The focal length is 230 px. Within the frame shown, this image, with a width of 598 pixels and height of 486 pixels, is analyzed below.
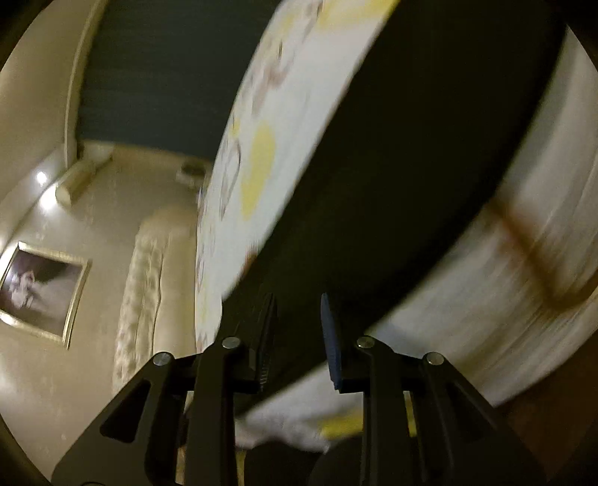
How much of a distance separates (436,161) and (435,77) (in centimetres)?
5.6

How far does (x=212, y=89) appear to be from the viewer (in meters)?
2.26

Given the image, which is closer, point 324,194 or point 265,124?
point 324,194

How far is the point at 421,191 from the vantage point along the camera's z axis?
0.11 m

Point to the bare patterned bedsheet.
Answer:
(261, 112)

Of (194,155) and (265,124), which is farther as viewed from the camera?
(194,155)

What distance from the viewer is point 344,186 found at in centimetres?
16.1

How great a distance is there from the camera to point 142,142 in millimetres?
2501

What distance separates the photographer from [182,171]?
262.0 centimetres

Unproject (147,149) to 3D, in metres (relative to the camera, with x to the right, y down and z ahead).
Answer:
(-2.208, -1.337, 2.621)

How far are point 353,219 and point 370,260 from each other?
32 mm

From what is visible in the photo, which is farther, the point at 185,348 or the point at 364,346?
the point at 185,348

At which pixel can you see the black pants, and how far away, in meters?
(392, 167), 0.123 meters

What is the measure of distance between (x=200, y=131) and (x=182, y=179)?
0.71 metres

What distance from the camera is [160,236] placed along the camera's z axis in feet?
5.69

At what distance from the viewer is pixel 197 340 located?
115.8cm

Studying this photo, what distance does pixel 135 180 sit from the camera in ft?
8.09

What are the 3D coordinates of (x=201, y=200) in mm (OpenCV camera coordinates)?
(-938, -391, 2052)

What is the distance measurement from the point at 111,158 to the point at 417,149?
13.174 feet
